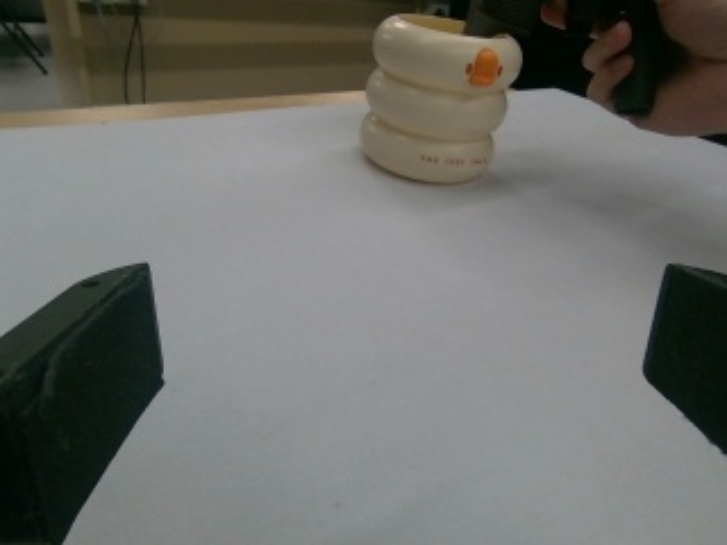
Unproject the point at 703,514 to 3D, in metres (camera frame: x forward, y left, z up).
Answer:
(0.168, -0.114, -0.081)

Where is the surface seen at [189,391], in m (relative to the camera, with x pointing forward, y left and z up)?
(0.177, 0.063, -0.043)

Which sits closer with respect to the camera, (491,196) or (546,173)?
(491,196)

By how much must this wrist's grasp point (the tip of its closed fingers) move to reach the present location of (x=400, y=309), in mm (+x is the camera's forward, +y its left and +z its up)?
(123, -11, -16)

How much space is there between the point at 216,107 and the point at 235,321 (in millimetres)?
333

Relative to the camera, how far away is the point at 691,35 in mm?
286

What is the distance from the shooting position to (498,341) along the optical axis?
227mm

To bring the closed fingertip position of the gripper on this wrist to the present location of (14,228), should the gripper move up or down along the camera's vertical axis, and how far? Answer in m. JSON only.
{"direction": "up", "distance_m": 0.024}

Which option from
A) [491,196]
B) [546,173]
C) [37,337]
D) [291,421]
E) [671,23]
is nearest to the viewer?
[37,337]

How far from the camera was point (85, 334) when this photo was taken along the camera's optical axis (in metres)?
0.07

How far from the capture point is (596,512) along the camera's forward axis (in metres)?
0.16

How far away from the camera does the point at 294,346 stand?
0.20m

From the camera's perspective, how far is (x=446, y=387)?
0.651 feet

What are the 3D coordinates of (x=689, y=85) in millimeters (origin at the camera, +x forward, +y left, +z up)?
(302, -197, 114)

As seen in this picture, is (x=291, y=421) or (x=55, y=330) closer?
(x=55, y=330)

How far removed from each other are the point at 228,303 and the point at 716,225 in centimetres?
36.6

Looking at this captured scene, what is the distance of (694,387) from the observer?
0.275 feet

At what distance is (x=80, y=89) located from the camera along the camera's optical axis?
1.40 meters

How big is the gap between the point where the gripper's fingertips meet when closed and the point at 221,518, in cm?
9.0

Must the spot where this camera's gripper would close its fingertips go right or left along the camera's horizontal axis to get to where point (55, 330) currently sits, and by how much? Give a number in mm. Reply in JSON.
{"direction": "left", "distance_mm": 49}

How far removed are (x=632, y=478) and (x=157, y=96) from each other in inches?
62.20

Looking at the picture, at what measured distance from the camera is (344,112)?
48.2 cm

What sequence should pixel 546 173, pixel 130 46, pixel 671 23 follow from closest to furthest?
pixel 671 23, pixel 546 173, pixel 130 46

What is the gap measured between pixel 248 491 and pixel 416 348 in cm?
9.4

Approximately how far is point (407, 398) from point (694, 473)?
0.350 ft

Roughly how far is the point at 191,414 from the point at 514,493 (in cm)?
11.2

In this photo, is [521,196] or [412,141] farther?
[521,196]
